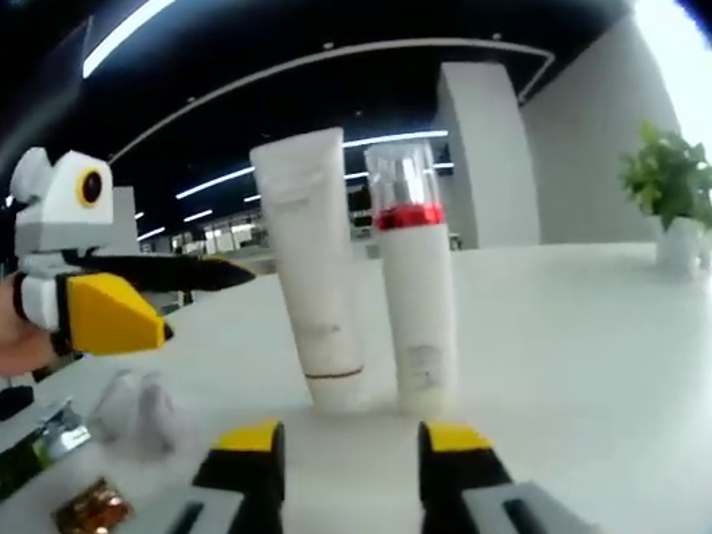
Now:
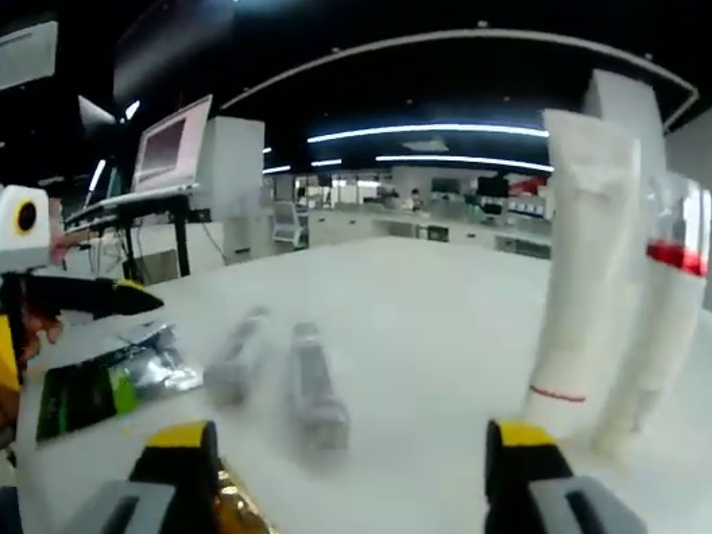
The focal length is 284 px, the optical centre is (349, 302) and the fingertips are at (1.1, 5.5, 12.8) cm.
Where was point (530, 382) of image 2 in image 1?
[304, 371]
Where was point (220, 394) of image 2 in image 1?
[101, 437]
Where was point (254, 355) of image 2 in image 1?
[119, 404]
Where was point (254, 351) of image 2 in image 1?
[118, 402]
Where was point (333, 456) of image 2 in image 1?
[170, 454]
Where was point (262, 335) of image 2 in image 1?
[124, 389]
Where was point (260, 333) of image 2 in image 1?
[122, 388]
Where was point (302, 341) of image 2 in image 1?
[146, 385]
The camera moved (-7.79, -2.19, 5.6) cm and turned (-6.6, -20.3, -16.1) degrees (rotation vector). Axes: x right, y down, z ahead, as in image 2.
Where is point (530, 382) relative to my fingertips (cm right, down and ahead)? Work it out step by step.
Same point in image 1: (304, 371)
Lens distortion: too large to triangulate
Depth by eye ≈ 13.9 cm
Right of the camera ≈ 10.8 cm
Down from the camera ≈ 4.8 cm
Offset = (right, down, depth) − fingertips = (10.8, 4.8, 13.9) − (1.1, 5.5, 12.8) = (9.7, -0.7, 1.1) cm
Would the fingertips close on that exact spot? no
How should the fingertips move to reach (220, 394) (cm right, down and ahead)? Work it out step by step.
Same point in image 1: (101, 437)
Lens distortion: too large to triangulate
Depth by eye ≈ 16.0 cm
Right of the camera ≈ -8.2 cm
Down from the camera ≈ 5.9 cm
Offset = (right, down, depth) − fingertips = (-8.2, 5.9, 16.0) − (1.1, 5.5, 12.8) = (-9.3, 0.4, 3.2) cm
Would the fingertips close on that exact spot? no
